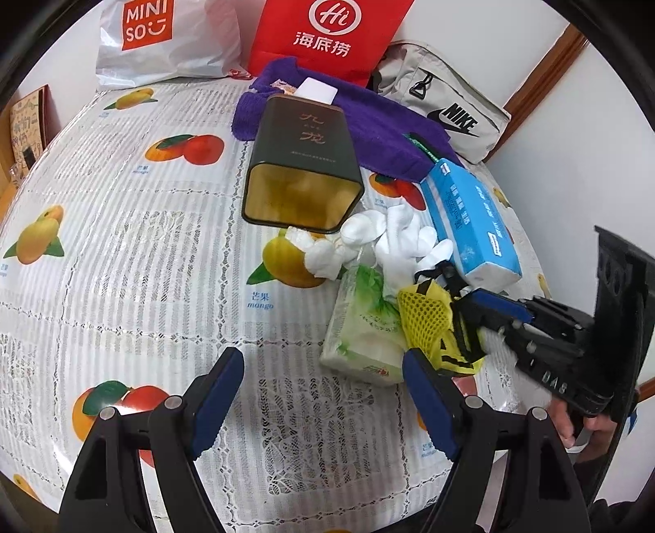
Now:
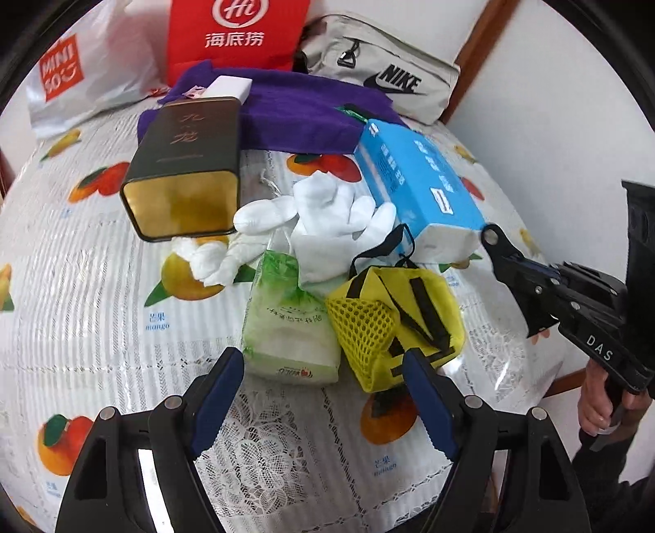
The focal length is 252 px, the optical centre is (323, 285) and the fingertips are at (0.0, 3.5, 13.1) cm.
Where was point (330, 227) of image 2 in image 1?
[406, 251]
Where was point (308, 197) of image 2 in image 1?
[398, 222]
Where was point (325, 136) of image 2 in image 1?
[402, 164]
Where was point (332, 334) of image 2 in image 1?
[403, 343]
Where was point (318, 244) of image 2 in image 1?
[401, 266]
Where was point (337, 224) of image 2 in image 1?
[410, 248]
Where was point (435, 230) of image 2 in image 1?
[488, 267]
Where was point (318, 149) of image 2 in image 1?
[394, 173]
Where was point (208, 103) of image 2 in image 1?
[321, 107]
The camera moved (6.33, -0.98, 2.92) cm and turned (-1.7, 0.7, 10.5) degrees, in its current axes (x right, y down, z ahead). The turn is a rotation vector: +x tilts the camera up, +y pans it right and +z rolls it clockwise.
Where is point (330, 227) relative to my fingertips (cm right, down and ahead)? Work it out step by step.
Same point in image 1: (406, 251)
Lens distortion: too large to triangulate
Depth by eye ~ 17.3 cm
Right of the camera = (x - centre x) * depth / focal length = (330 - 323) * 17.3 / 252 = 0.5 cm
Down from the camera = (y - centre y) * depth / focal length = (227 - 285) * 17.3 / 252 = -4.0 cm
Offset = (right, down, depth) - fingertips = (0.5, -4.0, 17.3) - (0.0, 3.5, 13.1) = (0.5, -7.5, 4.2) cm
Would the fingertips close on that exact spot? no
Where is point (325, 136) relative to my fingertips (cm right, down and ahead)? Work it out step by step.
Same point in image 1: (402, 164)
Lens distortion: too large to triangulate
Depth by eye ~ 23.9 cm
Right of the camera ~ 0.2 cm
Down from the camera ~ -16.0 cm
Offset = (right, down, depth) - fingertips = (0.2, -16.0, 23.9) - (0.0, 3.5, 13.1) = (0.2, -19.5, 10.8) cm
Would the fingertips close on that exact spot? no
